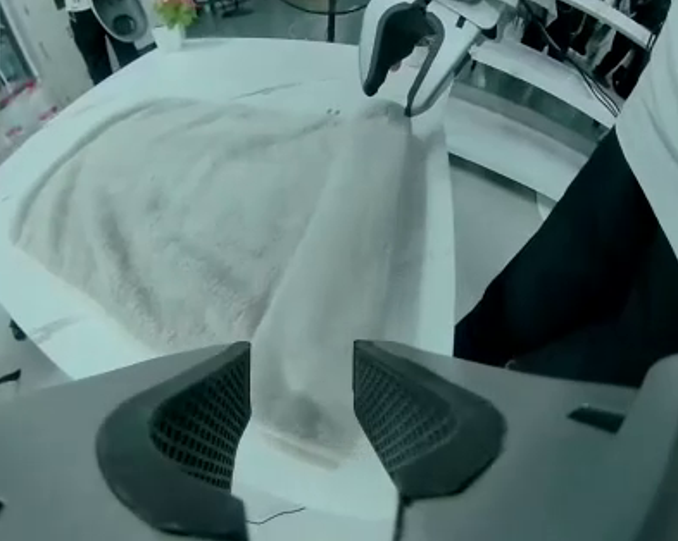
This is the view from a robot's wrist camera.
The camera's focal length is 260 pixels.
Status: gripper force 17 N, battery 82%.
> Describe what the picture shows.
A pale, fuzzy cloth is spread on a white table between two robot grippers, with a person in dark trousers standing at the right.
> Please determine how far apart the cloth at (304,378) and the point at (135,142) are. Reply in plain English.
Between the cloth at (304,378) and the point at (135,142), the distance is 13.8 inches.
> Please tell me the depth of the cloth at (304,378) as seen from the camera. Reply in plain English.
The cloth at (304,378) has a depth from the camera of 6.3 inches.
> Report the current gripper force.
17 N
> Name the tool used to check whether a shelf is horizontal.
A spirit level
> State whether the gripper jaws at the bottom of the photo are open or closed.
Open
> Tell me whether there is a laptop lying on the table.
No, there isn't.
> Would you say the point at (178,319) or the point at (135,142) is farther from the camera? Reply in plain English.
Between the point at (178,319) and the point at (135,142), the object deeper in the scene is the point at (135,142).
